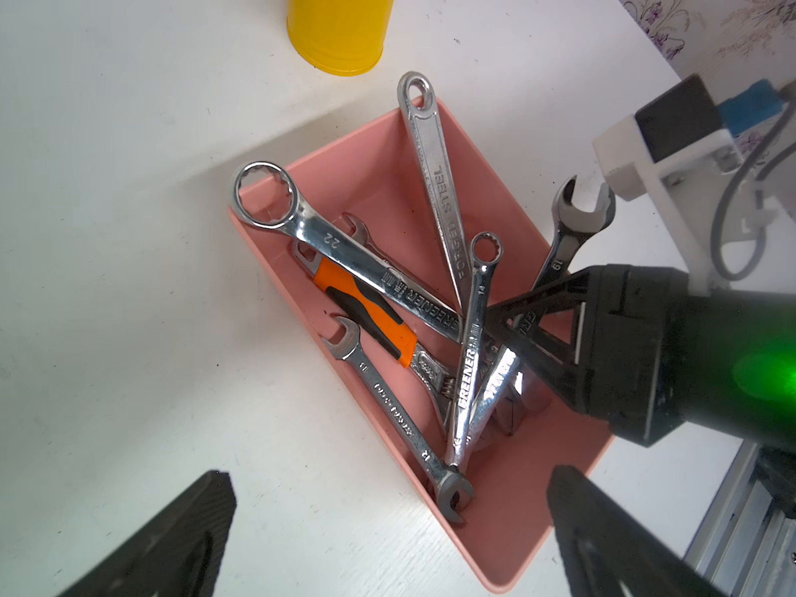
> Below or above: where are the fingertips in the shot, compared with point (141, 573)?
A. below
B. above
B. above
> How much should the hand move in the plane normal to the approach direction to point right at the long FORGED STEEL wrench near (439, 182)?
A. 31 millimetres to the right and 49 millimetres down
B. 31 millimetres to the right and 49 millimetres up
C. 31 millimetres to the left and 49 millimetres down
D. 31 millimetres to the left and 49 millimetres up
B. 31 millimetres to the right and 49 millimetres up
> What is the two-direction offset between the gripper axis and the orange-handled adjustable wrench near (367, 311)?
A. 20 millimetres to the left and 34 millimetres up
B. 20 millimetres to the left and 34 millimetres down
B. 20 millimetres to the left and 34 millimetres down
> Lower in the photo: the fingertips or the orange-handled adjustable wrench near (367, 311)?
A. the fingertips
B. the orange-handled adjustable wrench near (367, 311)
A. the fingertips
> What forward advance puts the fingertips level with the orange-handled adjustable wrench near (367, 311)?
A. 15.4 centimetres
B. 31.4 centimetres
A. 15.4 centimetres
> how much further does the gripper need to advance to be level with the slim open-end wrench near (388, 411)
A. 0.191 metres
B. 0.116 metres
B. 0.116 metres
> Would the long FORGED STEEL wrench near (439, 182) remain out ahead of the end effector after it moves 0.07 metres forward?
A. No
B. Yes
B. Yes
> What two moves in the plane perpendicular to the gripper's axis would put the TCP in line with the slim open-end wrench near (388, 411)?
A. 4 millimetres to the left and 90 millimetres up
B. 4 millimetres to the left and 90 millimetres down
B. 4 millimetres to the left and 90 millimetres down
